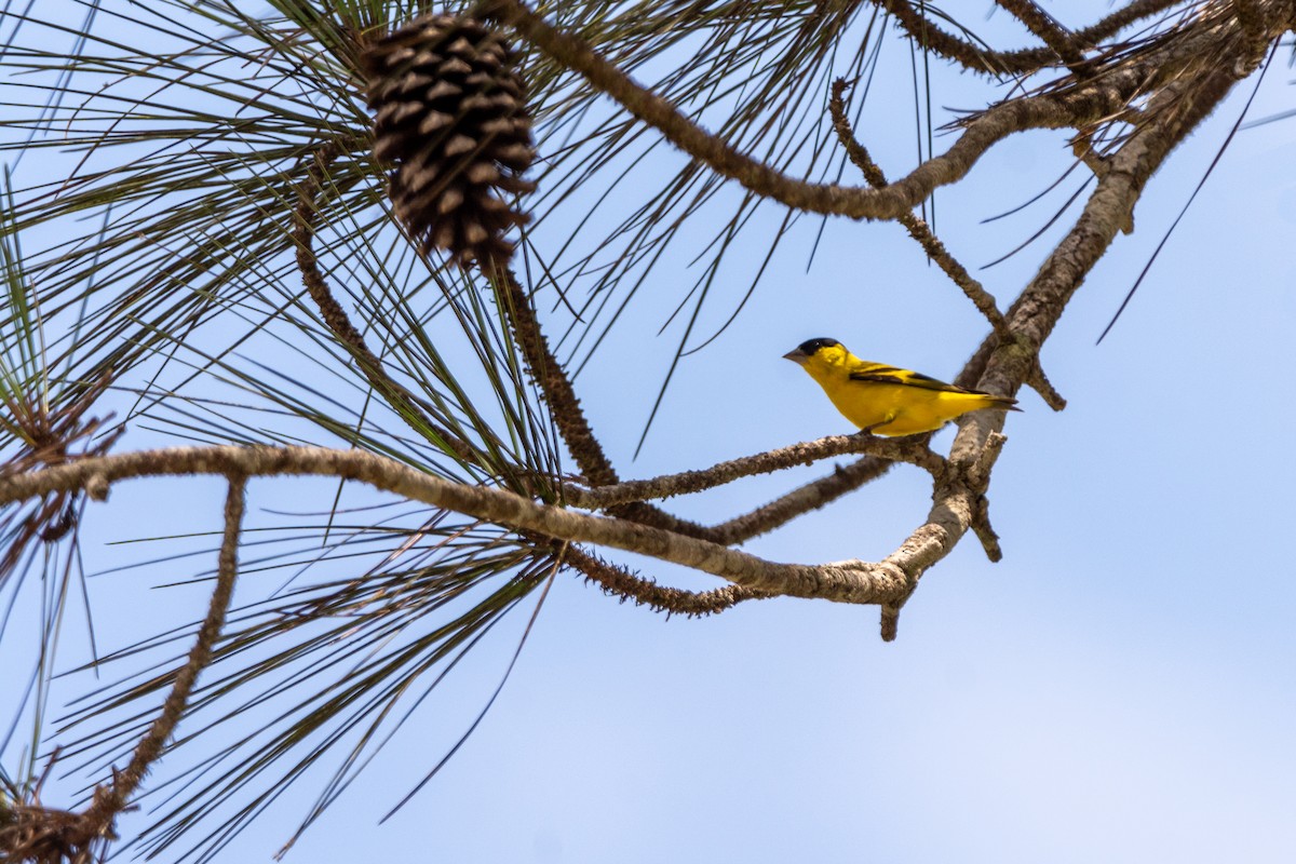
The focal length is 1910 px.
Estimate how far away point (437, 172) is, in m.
0.888
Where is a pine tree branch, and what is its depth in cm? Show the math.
Location: (759, 467)
Edges: (568, 498), (926, 443)
Size in pixels = sqrt((926 - 568)^2 + (498 - 443)^2) = 362 px
True size ≈ 20.2 cm
Depth = focal length * true size / size in pixels = 1910 * 20.2 / 362 = 106.6 cm
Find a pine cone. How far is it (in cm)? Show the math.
Location: (453, 134)
Edges: (429, 17), (478, 260)
Size in pixels = sqrt((478 - 429)^2 + (260 - 17)^2) = 248 px
True size ≈ 11.6 cm
Depth = focal length * true size / size in pixels = 1910 * 11.6 / 248 = 89.3 cm
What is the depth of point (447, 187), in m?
0.884
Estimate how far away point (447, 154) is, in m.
0.883
